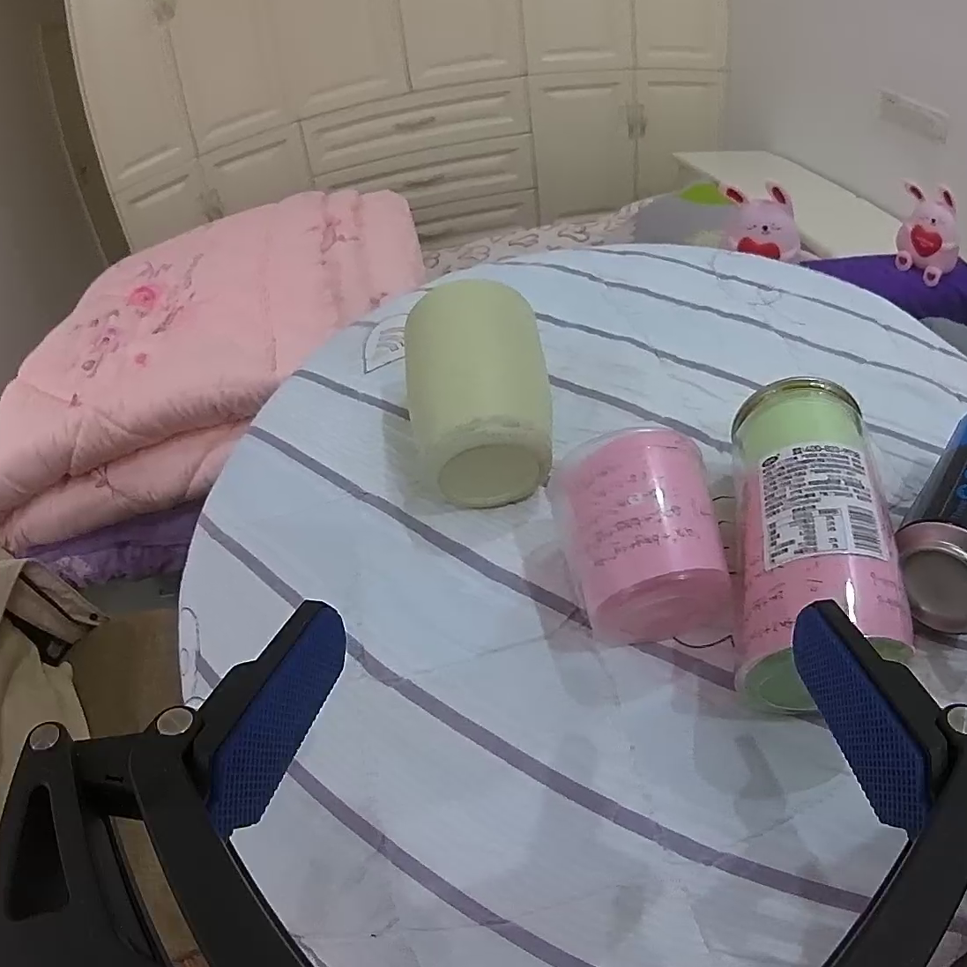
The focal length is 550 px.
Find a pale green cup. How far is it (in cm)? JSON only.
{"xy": [477, 394], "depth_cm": 24.4}
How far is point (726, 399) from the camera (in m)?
0.320
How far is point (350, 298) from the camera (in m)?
0.887
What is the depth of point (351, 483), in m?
0.286
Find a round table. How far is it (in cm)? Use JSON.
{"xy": [490, 795], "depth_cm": 16.9}
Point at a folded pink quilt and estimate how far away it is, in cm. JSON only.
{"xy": [199, 363], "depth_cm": 68.9}
